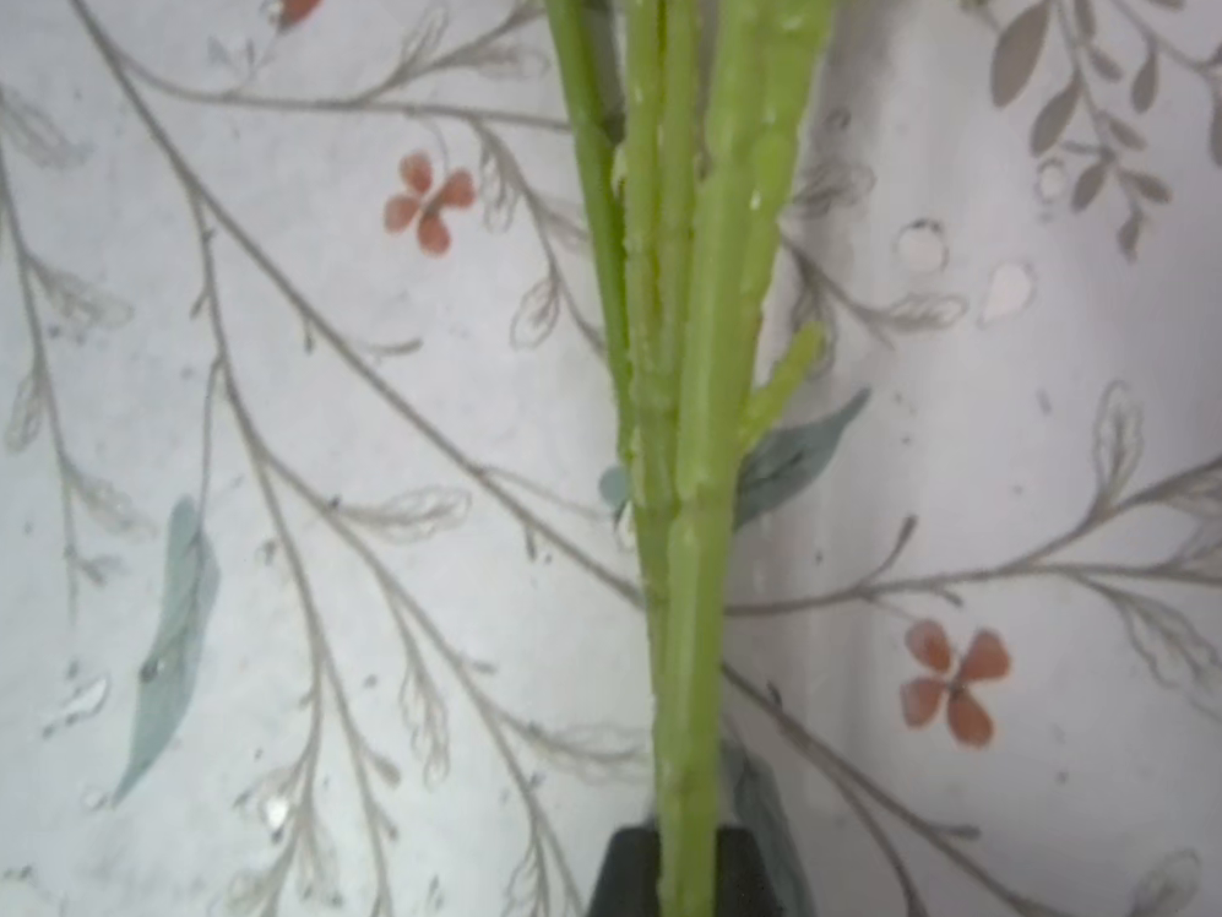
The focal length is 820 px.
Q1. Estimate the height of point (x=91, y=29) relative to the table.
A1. Approx. 0.0 in

